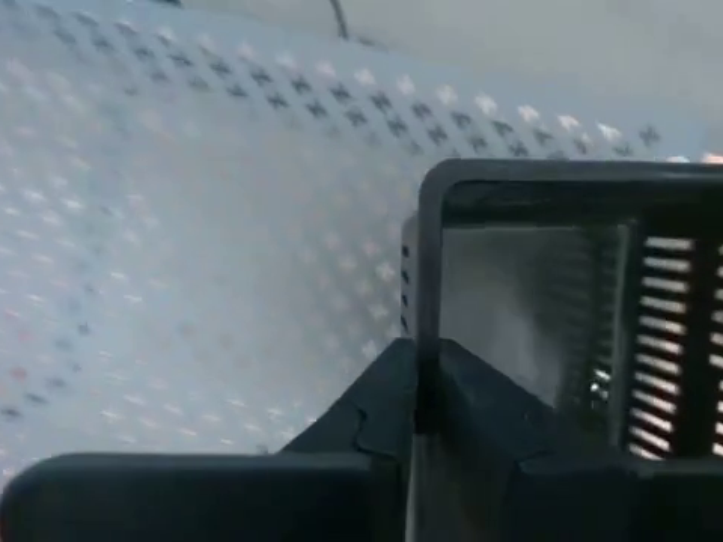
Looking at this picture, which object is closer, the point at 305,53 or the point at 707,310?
the point at 707,310

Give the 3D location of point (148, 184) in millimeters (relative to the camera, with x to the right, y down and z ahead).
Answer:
(-82, -33, 191)

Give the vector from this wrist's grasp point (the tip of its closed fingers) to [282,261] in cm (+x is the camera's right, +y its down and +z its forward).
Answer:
(-4.6, -2.3, 8.0)

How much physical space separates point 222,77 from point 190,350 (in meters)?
0.105

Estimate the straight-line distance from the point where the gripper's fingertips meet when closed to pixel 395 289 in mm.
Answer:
78

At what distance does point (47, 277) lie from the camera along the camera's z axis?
195 mm

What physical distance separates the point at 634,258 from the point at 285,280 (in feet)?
0.420

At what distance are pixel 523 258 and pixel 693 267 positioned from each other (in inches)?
2.08

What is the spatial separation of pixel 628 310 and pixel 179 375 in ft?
0.558

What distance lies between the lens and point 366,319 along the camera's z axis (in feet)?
0.613

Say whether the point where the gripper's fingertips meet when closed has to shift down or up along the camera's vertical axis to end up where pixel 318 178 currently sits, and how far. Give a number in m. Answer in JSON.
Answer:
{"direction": "up", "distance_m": 0.054}

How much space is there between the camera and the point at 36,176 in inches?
7.64

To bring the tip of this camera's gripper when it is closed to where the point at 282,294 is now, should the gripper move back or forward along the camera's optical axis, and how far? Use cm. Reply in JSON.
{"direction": "forward", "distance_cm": 8.1}

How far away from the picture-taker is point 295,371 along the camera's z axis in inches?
7.46

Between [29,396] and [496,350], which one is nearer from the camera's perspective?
[496,350]

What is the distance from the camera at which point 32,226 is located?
0.195 m

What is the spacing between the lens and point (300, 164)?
0.187m

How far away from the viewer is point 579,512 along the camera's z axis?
0.045 m

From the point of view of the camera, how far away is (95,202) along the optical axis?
0.633 feet

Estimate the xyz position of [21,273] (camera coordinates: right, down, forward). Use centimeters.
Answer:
(-13.3, 0.1, 19.6)

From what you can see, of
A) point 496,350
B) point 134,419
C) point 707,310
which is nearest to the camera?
point 707,310

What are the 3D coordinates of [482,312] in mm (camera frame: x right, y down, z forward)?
(44, 15, 173)

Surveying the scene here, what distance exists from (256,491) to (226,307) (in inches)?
6.42

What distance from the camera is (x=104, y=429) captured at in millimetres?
195

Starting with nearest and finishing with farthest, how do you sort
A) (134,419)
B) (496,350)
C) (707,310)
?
(707,310) → (496,350) → (134,419)

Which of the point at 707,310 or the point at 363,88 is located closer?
the point at 707,310

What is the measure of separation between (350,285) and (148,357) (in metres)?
0.084
